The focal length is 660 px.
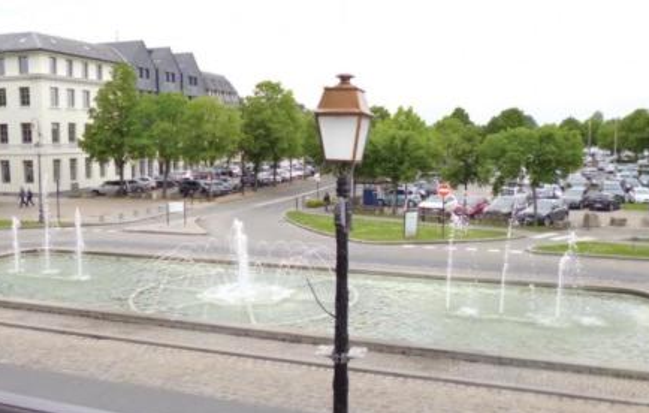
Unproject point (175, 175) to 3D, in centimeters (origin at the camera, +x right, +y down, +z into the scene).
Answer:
(-1702, -351, 7450)

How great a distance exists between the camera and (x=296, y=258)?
24628 mm

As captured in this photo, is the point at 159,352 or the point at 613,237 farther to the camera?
the point at 613,237

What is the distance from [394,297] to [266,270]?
5282mm

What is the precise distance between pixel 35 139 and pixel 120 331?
159 feet

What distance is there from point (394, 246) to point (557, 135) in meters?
15.3

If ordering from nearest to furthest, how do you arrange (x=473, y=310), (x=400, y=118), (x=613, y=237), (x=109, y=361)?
1. (x=109, y=361)
2. (x=473, y=310)
3. (x=613, y=237)
4. (x=400, y=118)

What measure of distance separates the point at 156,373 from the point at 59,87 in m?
52.8

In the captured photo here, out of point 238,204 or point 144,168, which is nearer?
point 238,204

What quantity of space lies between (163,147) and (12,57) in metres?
16.1

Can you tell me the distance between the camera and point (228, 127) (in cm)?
5686

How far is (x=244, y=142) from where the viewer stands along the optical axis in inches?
2450

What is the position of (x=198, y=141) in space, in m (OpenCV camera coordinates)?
(-10.68, -5.50, 55.03)

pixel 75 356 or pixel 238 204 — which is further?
pixel 238 204

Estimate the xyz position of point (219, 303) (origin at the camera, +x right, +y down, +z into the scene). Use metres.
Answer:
(-2.70, 2.47, 16.77)

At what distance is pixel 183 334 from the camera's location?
13.6m

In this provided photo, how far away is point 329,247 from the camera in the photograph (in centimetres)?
2828

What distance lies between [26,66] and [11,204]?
13.5 meters

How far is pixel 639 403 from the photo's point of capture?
10048mm

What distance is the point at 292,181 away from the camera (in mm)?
79374

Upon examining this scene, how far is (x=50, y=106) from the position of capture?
186 feet

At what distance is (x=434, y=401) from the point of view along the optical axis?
10060 millimetres

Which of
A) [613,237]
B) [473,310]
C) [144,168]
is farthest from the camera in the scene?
[144,168]
